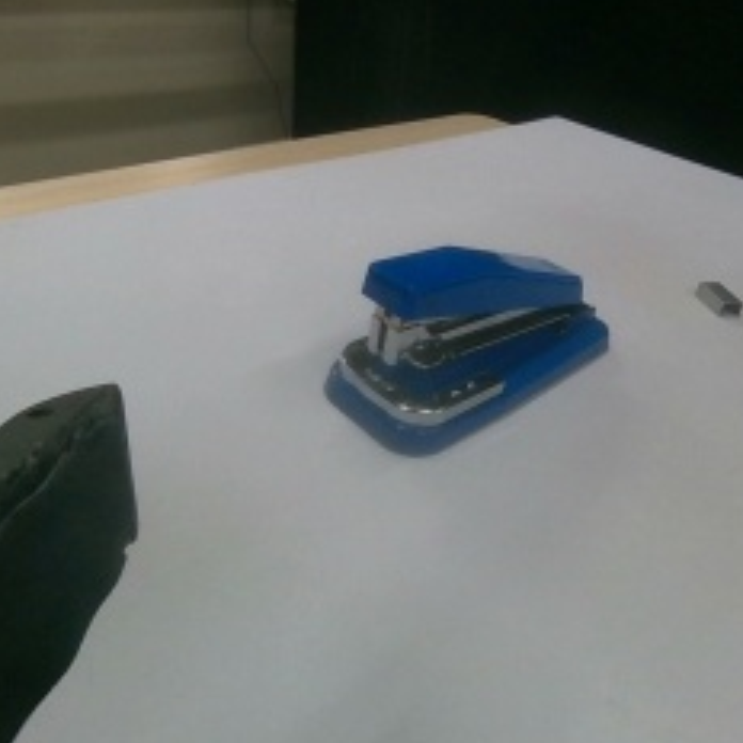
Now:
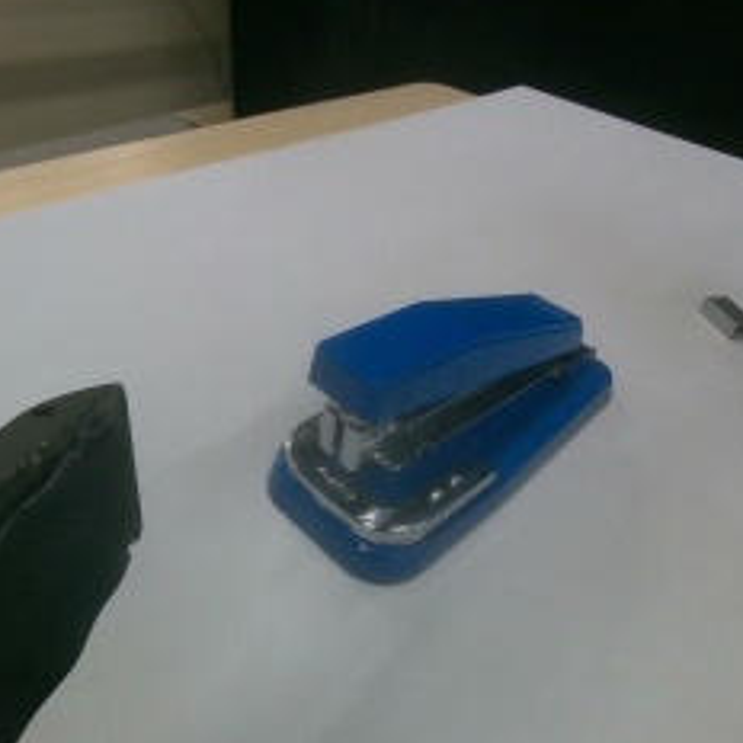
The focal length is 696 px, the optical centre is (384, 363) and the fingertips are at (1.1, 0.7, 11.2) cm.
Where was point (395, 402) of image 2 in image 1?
[426, 306]
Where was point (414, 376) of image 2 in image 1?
[442, 288]
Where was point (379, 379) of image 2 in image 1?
[415, 286]
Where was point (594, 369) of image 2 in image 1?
[593, 324]
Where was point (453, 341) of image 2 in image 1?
[475, 269]
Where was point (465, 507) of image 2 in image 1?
[480, 407]
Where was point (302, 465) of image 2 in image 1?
[354, 367]
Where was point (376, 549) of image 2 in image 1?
[407, 427]
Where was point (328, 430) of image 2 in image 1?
[374, 336]
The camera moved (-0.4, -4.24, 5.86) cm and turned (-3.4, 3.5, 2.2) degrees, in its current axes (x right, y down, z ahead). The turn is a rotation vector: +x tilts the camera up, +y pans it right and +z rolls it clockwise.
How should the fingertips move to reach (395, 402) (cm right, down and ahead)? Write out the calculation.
Match in image 1: (426, 306)
Lens distortion: small
With the camera's turn undone = (426, 306) rotated by (3.4, -3.5, -2.2) degrees = (381, 264)
Disparity in y = 264 - 402 = -138 px
Pixels from centre = 264 - 363 = -99 px
Depth = (focal length × move down - pixels from centre × move ahead) / disparity = (696 × (-4.24) - (-99) × 5.86) / (-138) = (-2951.04 - (-580.14)) / (-138) = -2370.9 / (-138) = 17.2 cm
Right of the camera = (x - centre x) × depth / focal length = (395 - 384) × 17.2 / 696 = 0.3 cm
Down from the camera = (y - centre y) × depth / focal length = (402 - 363) × 17.2 / 696 = 1.0 cm
From the fingertips = (right, down, depth) - fingertips = (0.3, 1.0, 17.2) - (1.1, 0.7, 11.2) = (-0.8, 0.3, 6.0) cm
Between the fingers? no
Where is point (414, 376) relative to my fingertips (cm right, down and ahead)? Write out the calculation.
Match in image 1: (442, 288)
Lens distortion: small
With the camera's turn undone = (442, 288) rotated by (3.4, -3.5, -2.2) degrees = (396, 245)
Disparity in y = 245 - 376 = -131 px
Pixels from centre = 245 - 363 = -118 px
Depth = (focal length × move down - pixels from centre × move ahead) / disparity = (696 × (-4.24) - (-118) × 5.86) / (-131) = (-2951.04 - (-691.48)) / (-131) = -2259.56 / (-131) = 17.2 cm
Right of the camera = (x - centre x) × depth / focal length = (414 - 384) × 17.2 / 696 = 0.7 cm
Down from the camera = (y - centre y) × depth / focal length = (376 - 363) × 17.2 / 696 = 0.3 cm
From the fingertips = (right, down, depth) - fingertips = (0.7, 0.3, 17.2) - (1.1, 0.7, 11.2) = (-0.4, -0.4, 6.0) cm
Between the fingers? no
